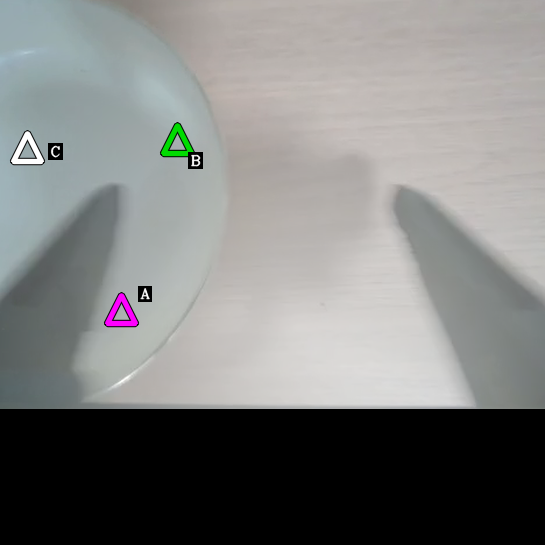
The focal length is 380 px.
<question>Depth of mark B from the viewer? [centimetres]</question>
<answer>15.6 centimetres.</answer>
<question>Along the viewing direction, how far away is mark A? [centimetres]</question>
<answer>15.6 centimetres.</answer>
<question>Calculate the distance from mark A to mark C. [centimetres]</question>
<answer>8.3 centimetres.</answer>
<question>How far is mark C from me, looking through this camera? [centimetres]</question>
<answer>15.9 centimetres.</answer>
